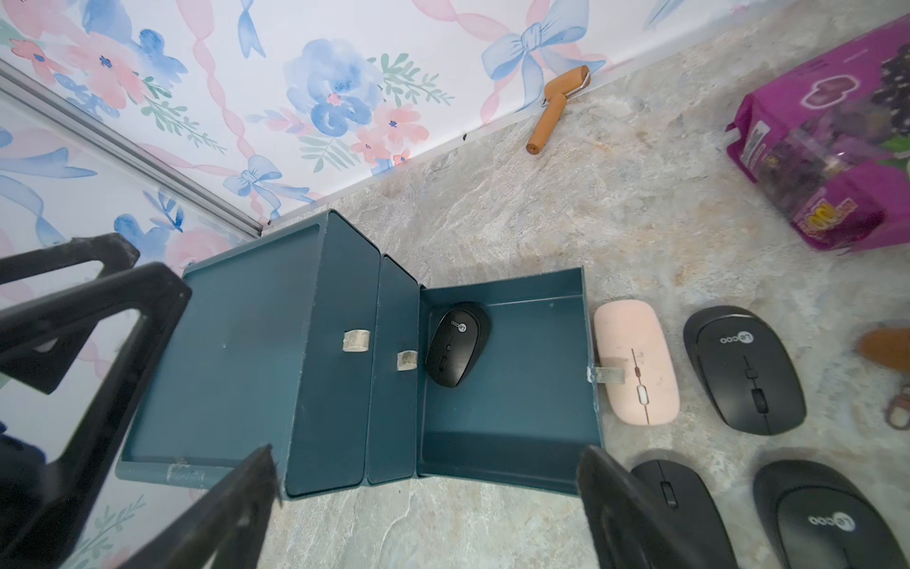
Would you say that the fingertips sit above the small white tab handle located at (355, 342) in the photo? No
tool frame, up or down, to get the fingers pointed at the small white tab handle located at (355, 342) Down
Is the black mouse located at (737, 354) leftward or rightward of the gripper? Right
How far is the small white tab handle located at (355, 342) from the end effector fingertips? 16.5cm
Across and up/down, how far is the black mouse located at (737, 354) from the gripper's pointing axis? 24.7cm to the right, 7.6cm down
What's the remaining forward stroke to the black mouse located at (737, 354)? 14.9cm
